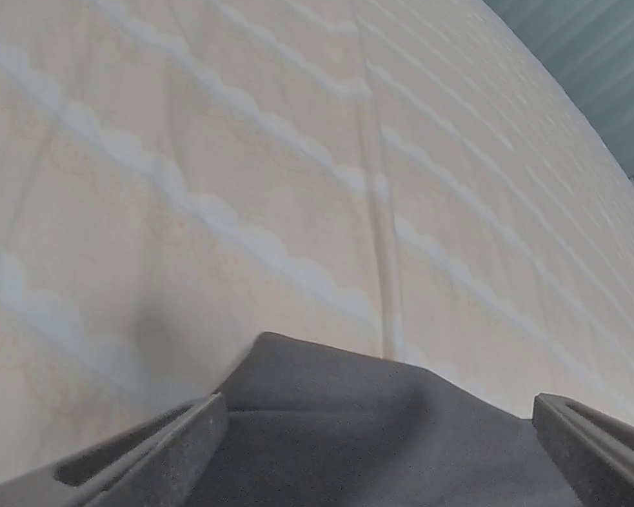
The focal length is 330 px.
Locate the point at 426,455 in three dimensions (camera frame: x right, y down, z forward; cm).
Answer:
(4.6, 9.2, 13.3)

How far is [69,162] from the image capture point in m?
0.13

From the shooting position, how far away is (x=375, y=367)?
0.14 meters

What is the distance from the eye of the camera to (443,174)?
0.839 feet

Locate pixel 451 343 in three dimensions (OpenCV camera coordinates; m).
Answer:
(0.081, 0.056, 0.191)

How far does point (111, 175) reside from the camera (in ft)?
0.45

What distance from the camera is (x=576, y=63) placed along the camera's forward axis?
103.3cm

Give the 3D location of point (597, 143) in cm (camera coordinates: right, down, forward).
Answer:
(92.2, -36.7, 83.7)

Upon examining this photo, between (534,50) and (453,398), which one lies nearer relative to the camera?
(453,398)

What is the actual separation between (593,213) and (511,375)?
1.500 ft

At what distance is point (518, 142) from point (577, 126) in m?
0.61

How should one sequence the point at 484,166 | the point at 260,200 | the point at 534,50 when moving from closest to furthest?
the point at 260,200, the point at 484,166, the point at 534,50

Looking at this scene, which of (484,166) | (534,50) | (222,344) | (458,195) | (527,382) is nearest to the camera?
(222,344)

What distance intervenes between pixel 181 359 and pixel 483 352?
0.589 ft

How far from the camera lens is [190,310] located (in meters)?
0.13

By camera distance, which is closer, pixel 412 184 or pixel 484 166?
pixel 412 184

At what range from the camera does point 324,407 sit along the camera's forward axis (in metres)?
0.12

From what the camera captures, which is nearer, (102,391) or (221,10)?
(102,391)

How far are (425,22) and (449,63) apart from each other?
0.09 m

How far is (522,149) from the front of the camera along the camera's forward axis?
14.96 inches

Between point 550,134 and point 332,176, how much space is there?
0.55 metres

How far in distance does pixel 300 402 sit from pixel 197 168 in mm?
116

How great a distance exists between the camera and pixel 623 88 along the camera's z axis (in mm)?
994
